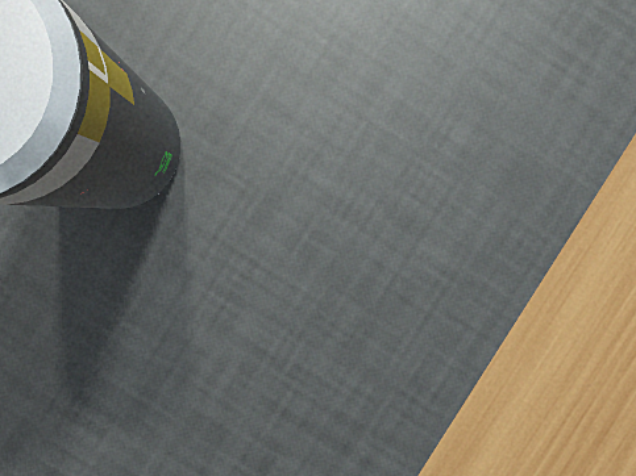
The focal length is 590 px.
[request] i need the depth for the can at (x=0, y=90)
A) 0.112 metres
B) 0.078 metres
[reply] A
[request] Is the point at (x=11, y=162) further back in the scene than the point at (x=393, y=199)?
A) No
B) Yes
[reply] A
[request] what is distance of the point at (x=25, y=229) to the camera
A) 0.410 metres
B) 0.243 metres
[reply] B
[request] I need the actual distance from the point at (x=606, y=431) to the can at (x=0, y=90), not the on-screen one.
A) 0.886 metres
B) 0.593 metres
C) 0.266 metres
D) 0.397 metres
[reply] C
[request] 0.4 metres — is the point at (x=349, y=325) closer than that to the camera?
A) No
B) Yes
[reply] B
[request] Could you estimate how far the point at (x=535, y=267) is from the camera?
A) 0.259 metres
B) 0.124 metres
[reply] A
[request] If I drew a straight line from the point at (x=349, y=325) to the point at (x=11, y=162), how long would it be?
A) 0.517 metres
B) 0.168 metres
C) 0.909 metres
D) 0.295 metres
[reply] B
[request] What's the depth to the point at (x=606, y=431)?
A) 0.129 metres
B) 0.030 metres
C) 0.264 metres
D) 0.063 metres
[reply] C
